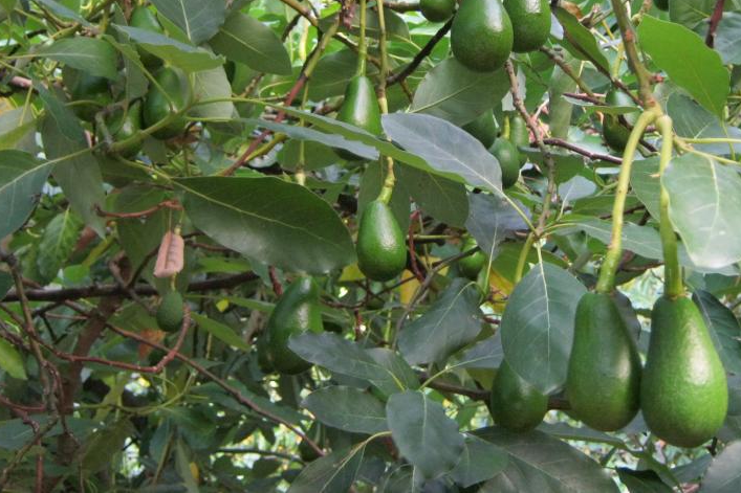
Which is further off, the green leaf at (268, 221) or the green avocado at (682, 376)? the green leaf
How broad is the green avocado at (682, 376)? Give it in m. around 0.06 m
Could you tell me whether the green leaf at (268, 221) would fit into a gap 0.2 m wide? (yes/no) yes
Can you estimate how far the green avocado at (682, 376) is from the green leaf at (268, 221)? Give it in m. around 0.55 m
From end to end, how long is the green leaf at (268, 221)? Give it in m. around 0.19 m
